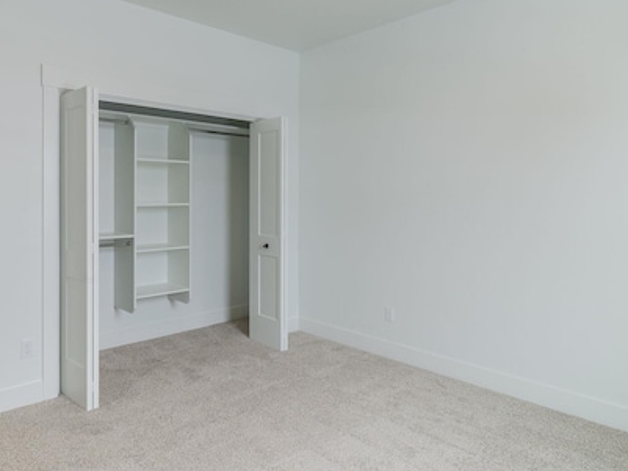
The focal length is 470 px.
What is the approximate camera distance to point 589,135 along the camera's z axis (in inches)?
122

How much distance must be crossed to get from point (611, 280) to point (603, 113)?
100 cm

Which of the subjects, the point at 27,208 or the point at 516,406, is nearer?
the point at 27,208

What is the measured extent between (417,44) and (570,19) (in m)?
1.08

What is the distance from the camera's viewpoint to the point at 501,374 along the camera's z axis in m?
3.57

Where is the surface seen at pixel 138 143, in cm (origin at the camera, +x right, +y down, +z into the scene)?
(-166, -87, 422)

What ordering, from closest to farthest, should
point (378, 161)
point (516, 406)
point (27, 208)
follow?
point (27, 208) → point (516, 406) → point (378, 161)

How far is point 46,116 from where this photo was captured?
2.90 m

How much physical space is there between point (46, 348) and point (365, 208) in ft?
9.01

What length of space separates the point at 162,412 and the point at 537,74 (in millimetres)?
3269

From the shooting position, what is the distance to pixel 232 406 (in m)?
3.10

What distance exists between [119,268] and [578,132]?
3658mm

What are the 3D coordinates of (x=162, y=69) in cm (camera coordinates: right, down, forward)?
(-121, -133, 355)

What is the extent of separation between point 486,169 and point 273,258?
1889mm

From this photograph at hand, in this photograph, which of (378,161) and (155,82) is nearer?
(155,82)

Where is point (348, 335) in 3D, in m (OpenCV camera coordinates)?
(0.29, 0.90, 4.46)

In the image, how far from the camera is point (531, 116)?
3310 mm

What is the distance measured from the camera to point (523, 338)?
3463 mm

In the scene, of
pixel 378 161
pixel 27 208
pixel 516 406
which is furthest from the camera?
pixel 378 161

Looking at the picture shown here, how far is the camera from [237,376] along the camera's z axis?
360 centimetres

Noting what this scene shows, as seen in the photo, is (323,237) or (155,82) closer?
(155,82)

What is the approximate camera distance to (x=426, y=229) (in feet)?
12.8

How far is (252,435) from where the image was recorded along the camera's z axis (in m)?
2.74
